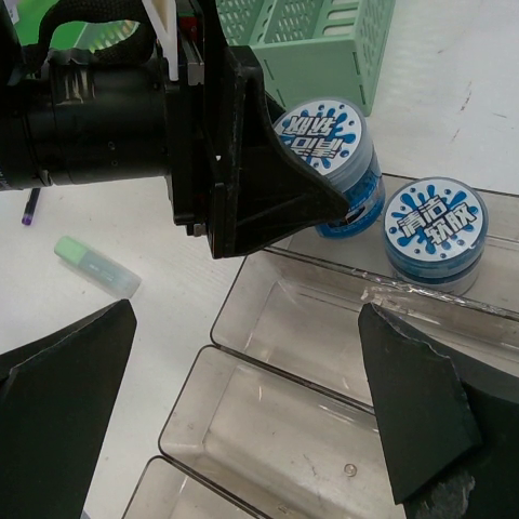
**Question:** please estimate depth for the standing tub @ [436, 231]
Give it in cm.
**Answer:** I'd estimate 26.1 cm.

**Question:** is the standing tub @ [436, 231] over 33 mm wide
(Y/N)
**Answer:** Y

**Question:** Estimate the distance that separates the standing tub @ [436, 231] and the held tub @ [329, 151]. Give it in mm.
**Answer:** It comes to 84 mm.

